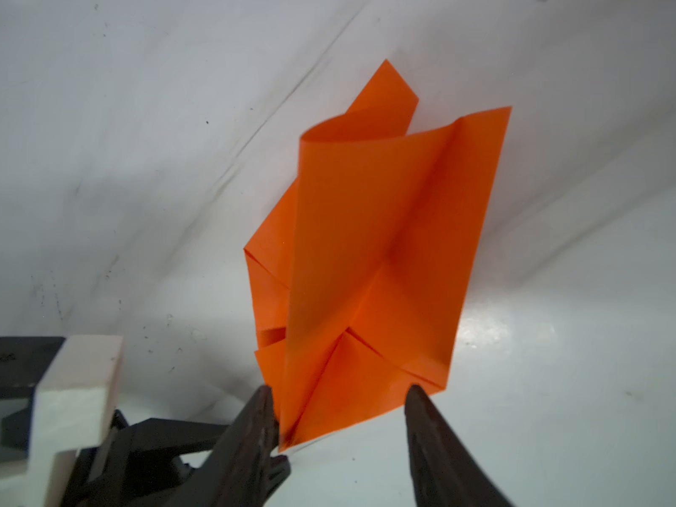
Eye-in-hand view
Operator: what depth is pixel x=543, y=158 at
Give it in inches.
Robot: Somewhere near 4.3 inches.
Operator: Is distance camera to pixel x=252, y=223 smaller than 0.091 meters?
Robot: no
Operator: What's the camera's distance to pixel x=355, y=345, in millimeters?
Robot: It's 151 millimeters away.
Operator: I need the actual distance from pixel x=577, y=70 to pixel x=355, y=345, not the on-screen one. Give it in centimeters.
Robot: Around 14.1 centimeters.
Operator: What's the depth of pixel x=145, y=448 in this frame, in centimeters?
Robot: Roughly 15.5 centimeters from the viewpoint.
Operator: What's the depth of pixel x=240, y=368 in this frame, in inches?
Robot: Its depth is about 7.4 inches.
